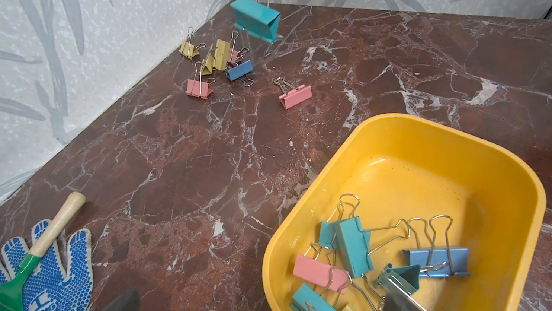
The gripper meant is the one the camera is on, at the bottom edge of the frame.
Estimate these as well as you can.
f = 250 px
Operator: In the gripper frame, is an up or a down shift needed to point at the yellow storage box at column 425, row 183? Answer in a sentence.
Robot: Move the gripper down.
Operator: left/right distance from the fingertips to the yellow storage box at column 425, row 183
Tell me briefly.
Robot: 19.9 cm to the right or so.
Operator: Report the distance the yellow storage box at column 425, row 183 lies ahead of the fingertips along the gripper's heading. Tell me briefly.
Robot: Roughly 19.5 cm.
